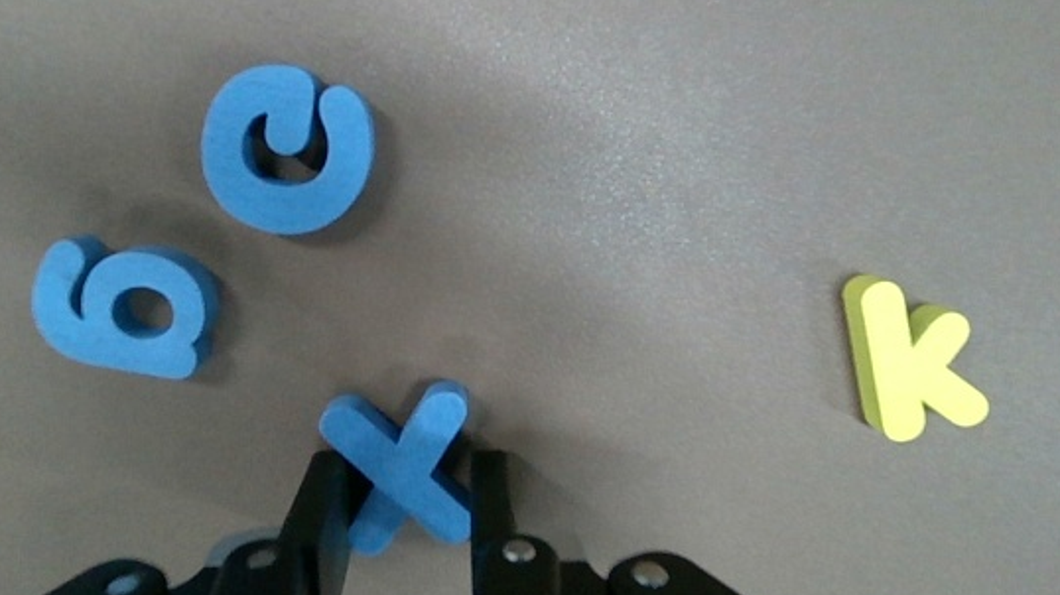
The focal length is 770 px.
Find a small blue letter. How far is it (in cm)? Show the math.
Pixel: (85, 318)
Endpoints: (32, 291), (211, 320)
Size in pixels = sqrt((211 - 32)^2 + (320 - 291)^2) = 181 px
Real size: about 3.4 cm
Distance = focal length * real size / size in pixels = 770 * 3.4 / 181 = 14.5 cm
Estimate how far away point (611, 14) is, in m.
0.147
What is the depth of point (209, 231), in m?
0.149
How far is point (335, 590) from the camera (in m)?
0.139
